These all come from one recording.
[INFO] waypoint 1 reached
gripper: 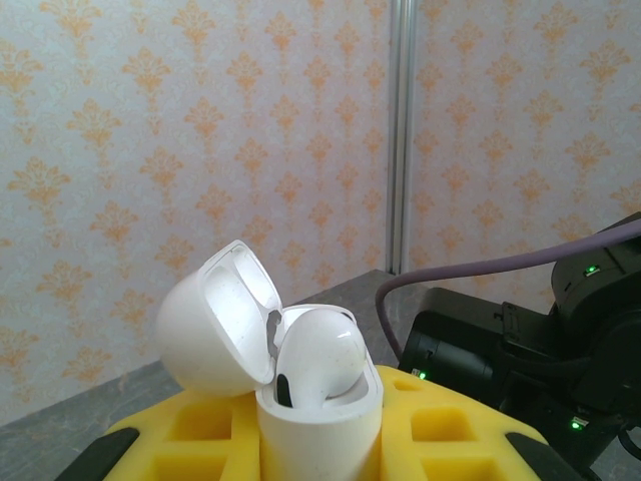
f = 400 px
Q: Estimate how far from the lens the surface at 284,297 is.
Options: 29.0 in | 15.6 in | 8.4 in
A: 29.0 in
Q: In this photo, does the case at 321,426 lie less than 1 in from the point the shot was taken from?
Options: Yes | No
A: No
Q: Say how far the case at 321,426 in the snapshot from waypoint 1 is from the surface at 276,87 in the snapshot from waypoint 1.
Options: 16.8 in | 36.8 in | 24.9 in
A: 24.9 in
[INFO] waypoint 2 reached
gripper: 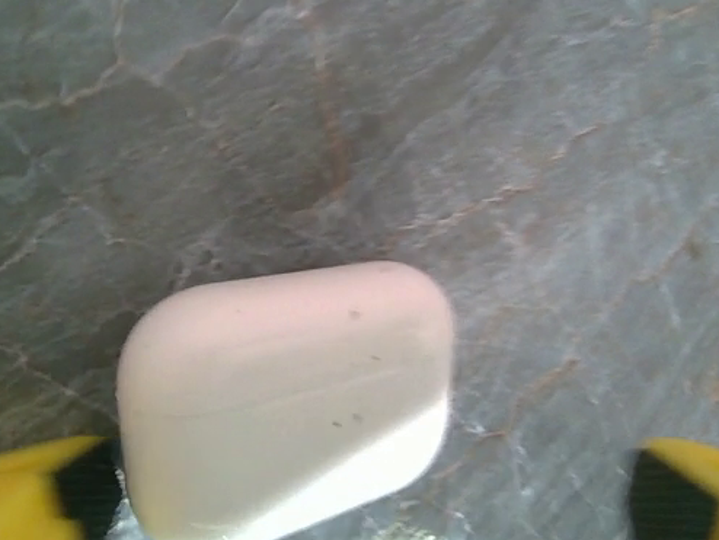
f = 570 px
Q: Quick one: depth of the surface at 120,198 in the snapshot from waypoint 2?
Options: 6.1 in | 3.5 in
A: 3.5 in
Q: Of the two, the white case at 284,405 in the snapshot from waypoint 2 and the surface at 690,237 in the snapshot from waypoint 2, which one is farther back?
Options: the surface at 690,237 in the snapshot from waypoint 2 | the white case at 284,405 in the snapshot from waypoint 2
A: the surface at 690,237 in the snapshot from waypoint 2
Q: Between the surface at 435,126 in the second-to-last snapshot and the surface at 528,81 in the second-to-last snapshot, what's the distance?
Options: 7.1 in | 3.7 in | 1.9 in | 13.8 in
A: 7.1 in
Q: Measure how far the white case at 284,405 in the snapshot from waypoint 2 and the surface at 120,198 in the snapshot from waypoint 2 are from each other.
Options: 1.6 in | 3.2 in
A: 1.6 in
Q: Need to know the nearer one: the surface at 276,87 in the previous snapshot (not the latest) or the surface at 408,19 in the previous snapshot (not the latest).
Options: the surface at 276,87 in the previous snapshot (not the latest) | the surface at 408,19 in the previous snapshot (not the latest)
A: the surface at 276,87 in the previous snapshot (not the latest)
